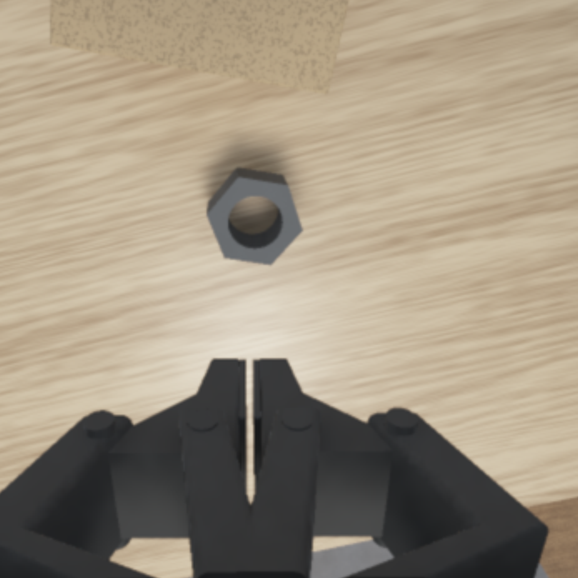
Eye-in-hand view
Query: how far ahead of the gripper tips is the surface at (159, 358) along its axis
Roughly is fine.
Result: Around 16 cm to go.
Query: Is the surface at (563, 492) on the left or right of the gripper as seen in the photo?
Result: Right for the surface at (563, 492).
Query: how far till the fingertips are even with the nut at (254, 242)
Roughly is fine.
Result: Around 15 cm forward.
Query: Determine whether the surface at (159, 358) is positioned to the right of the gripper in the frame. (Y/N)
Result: N
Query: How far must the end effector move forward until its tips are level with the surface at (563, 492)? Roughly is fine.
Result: Around 17 cm to go.
